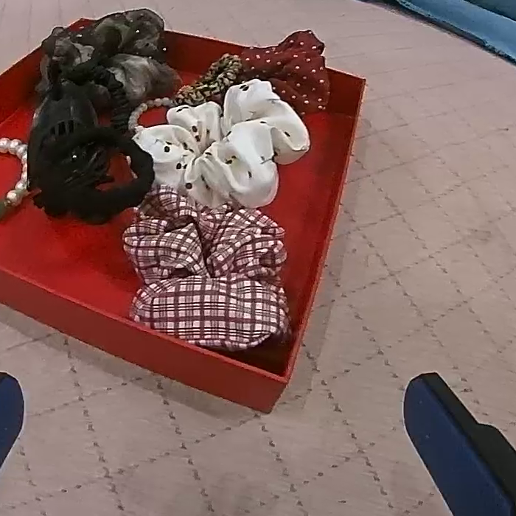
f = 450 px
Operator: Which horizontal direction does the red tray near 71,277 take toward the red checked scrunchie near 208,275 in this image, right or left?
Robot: right
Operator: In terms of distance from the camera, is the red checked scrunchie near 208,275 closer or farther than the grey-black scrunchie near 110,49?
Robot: closer
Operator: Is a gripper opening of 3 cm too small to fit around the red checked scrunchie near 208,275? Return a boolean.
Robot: true
